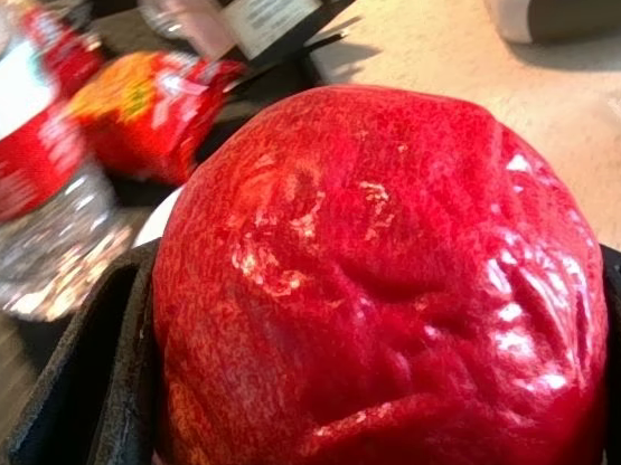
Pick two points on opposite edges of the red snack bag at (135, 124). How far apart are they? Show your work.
Real size ≈ 6.8 cm
Edges: (113, 170), (172, 51)
Apparent size = √((172 − 113)² + (170 − 51)²) = 133 px
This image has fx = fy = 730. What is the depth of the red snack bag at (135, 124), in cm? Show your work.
Distance from the camera = focal length × real size ÷ apparent size = 730 × 6.8 ÷ 133 = 37.3 cm
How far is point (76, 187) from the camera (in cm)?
30.8
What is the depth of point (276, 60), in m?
0.416
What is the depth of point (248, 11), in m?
0.410
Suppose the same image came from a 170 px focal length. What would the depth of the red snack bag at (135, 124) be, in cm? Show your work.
Distance from the camera = focal length × real size ÷ apparent size = 170 × 6.8 ÷ 133 = 8.7 cm
